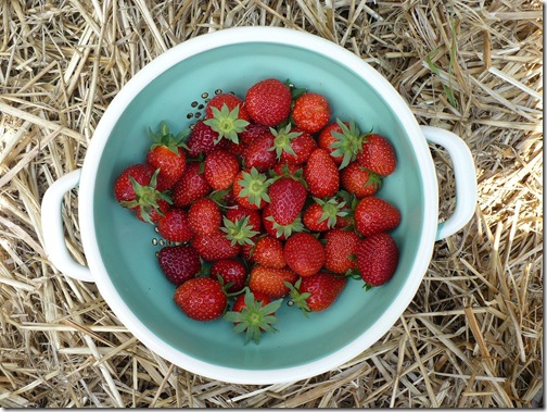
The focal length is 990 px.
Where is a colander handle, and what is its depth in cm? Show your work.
Location: (459, 176)
Endpoints: (450, 132), (461, 227)
Apparent size = sqrt((461 - 450)^2 + (227 - 132)^2) = 96 px
True size: about 6.9 cm
Distance from the camera = focal length * true size / apparent size = 990 * 6.9 / 96 = 71.2 cm
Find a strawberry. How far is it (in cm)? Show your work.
Location: (167, 153)
Endpoints: (163, 122), (172, 186)
Apparent size = sqrt((172 - 163)^2 + (186 - 122)^2) = 65 px
True size: about 4.9 cm
Distance from the camera = focal length * true size / apparent size = 990 * 4.9 / 65 = 74.6 cm
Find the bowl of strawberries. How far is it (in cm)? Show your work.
Location: (257, 207)
Endpoints: (42, 226), (472, 184)
Apparent size = sqrt((472 - 42)^2 + (226 - 184)^2) = 432 px
True size: about 32.7 cm
Distance from the camera = focal length * true size / apparent size = 990 * 32.7 / 432 = 74.9 cm
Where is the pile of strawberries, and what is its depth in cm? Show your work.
Location: (266, 207)
Endpoints: (121, 204), (392, 204)
Apparent size = 392 - 121 = 271 px
True size: about 20.6 cm
Distance from the camera = focal length * true size / apparent size = 990 * 20.6 / 271 = 75.3 cm
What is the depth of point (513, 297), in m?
0.82
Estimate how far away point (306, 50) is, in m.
0.73
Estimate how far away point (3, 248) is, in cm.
82.7
